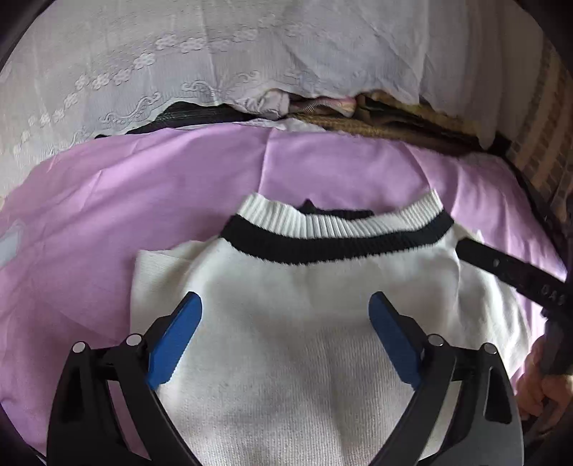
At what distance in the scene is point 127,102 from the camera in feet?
1.104

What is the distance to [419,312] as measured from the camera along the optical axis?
0.139m

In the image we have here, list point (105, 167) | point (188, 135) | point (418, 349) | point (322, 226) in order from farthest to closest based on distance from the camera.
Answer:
point (188, 135) > point (105, 167) > point (322, 226) > point (418, 349)

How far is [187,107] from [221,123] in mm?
155

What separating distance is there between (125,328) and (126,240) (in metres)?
0.101

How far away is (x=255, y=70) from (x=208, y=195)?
0.312m

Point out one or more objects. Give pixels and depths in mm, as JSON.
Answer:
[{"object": "purple sheet", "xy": [107, 200], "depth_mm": 213}, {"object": "white knit sweater", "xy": [304, 322], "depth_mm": 132}, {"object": "ribbed collar", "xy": [332, 229], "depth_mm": 198}]

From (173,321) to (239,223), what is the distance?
107 mm

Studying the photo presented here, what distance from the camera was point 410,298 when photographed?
0.484 ft

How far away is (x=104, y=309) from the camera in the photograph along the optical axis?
0.131 meters

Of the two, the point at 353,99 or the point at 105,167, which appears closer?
the point at 105,167

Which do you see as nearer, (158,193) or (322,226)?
(322,226)

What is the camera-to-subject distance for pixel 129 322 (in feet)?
0.430

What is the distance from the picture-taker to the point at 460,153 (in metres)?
0.479

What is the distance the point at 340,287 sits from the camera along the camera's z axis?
0.495ft

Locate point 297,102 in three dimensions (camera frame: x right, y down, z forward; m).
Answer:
(0.029, -0.295, 0.427)

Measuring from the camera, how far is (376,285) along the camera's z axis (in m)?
0.154

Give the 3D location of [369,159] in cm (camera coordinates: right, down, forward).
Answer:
(12.9, -11.6, 30.6)
